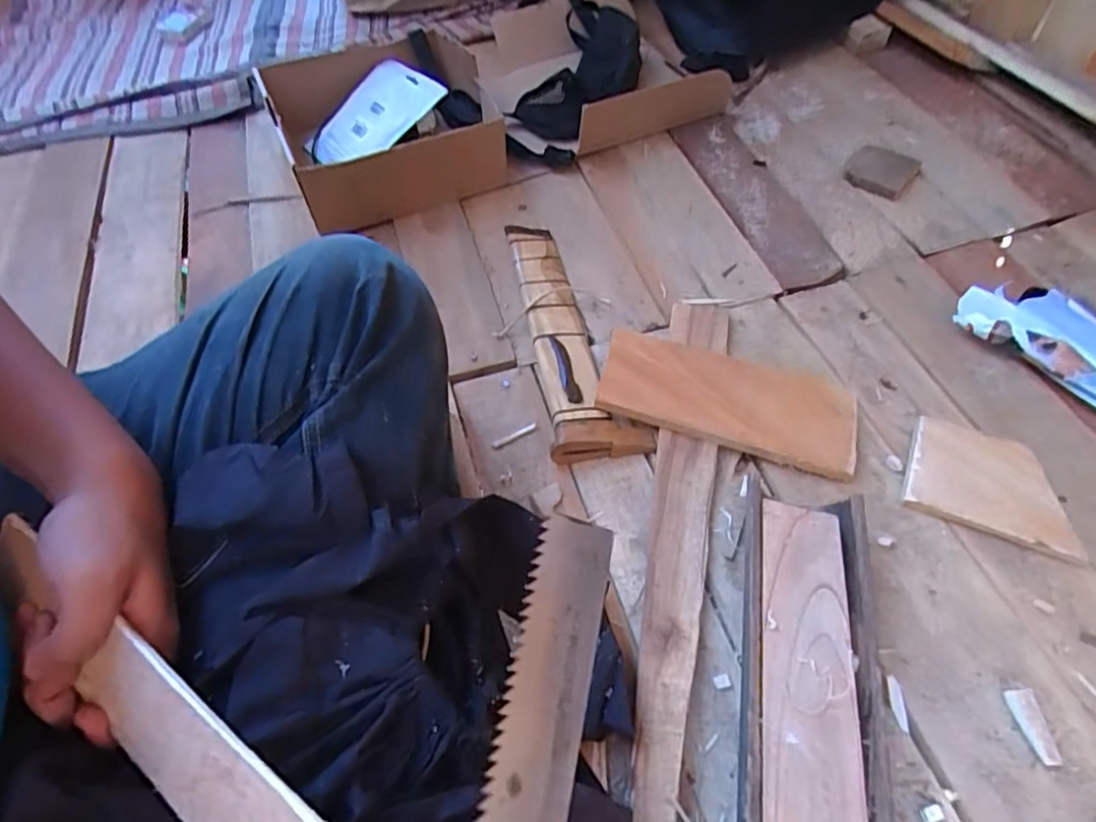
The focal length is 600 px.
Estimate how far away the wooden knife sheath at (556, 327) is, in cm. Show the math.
Edges: (520, 226), (585, 423)
Actual span: about 22.6 cm
Span in pixels = sqrt((585 - 520)^2 + (423 - 226)^2) = 207 px
Depth = focal length * actual span / span in pixels = 600 * 22.6 / 207 = 65.5 cm
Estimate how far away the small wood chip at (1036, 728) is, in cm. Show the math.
Edges: (1015, 688), (1051, 767)
Actual span: about 6.2 cm
Span in pixels = sqrt((1051 - 1015)^2 + (767 - 688)^2) = 87 px
Depth = focal length * actual span / span in pixels = 600 * 6.2 / 87 = 42.8 cm
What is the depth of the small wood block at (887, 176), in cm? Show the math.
Edges: (847, 159), (912, 183)
Actual span: about 8.8 cm
Span in pixels = sqrt((912 - 847)^2 + (183 - 159)^2) = 69 px
Depth = focal length * actual span / span in pixels = 600 * 8.8 / 69 = 76.5 cm
